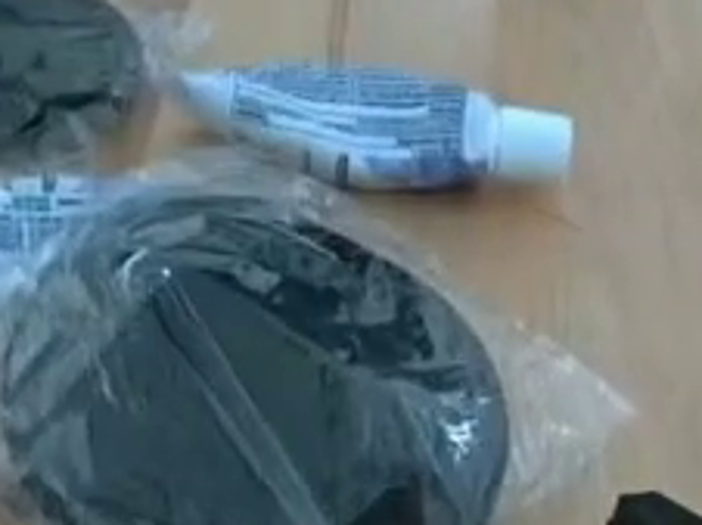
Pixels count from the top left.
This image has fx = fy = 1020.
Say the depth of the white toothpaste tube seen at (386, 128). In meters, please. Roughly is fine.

It's 0.24 meters away.

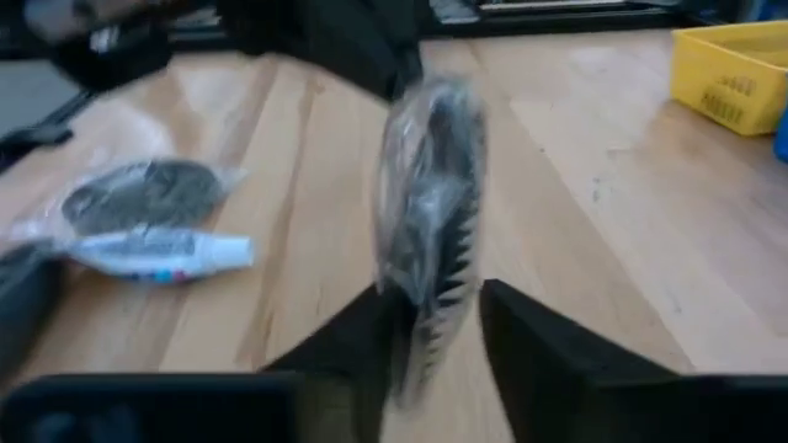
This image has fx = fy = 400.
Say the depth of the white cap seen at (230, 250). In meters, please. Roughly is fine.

It's 0.21 meters away.

